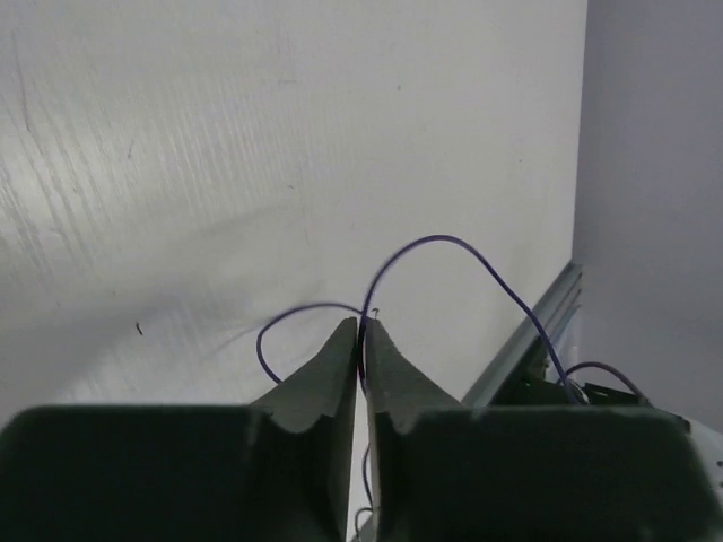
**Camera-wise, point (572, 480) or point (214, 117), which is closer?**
point (572, 480)

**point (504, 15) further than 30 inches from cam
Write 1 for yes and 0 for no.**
0

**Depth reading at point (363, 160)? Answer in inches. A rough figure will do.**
9 inches

